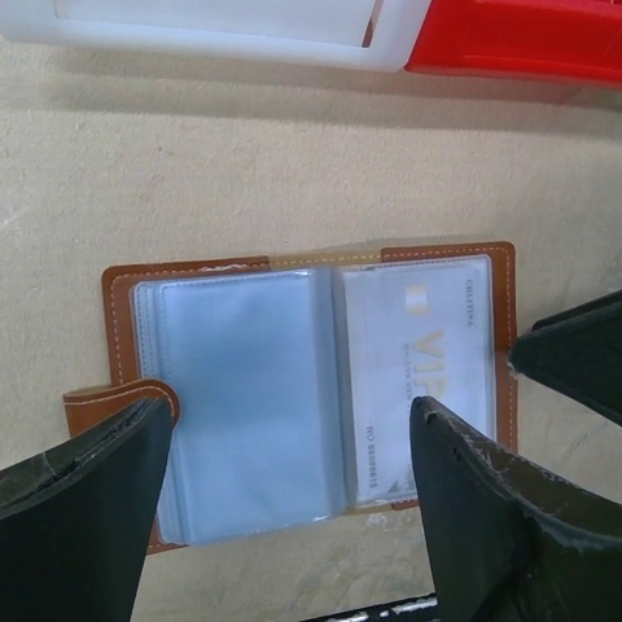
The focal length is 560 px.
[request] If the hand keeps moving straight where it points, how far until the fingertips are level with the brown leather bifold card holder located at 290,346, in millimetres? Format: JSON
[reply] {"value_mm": 45}
